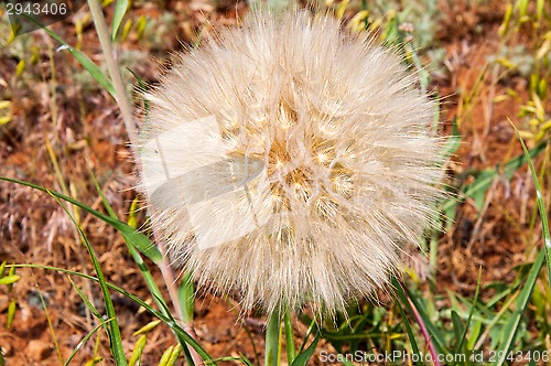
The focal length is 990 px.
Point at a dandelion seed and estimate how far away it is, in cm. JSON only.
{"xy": [290, 163], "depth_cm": 32.0}
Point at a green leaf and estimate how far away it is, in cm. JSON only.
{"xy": [80, 60], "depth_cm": 34.6}
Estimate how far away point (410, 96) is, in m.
0.336
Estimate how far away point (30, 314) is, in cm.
45.3
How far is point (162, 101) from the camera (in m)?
0.334
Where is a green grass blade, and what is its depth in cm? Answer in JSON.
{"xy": [132, 249], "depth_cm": 35.1}
